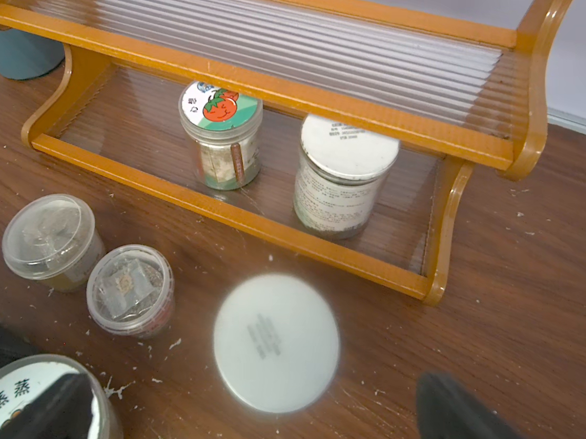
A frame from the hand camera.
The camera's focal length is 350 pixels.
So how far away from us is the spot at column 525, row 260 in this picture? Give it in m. 0.418 metres
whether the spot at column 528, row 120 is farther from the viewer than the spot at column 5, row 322 no
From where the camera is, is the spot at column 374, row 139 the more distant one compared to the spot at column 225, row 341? yes
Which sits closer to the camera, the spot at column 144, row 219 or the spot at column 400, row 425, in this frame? the spot at column 400, row 425
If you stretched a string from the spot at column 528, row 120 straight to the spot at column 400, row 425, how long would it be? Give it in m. 0.241 metres
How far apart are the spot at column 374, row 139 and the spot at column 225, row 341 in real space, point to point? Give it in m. 0.201 metres
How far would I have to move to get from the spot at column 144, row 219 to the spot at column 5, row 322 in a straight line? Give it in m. 0.165 metres
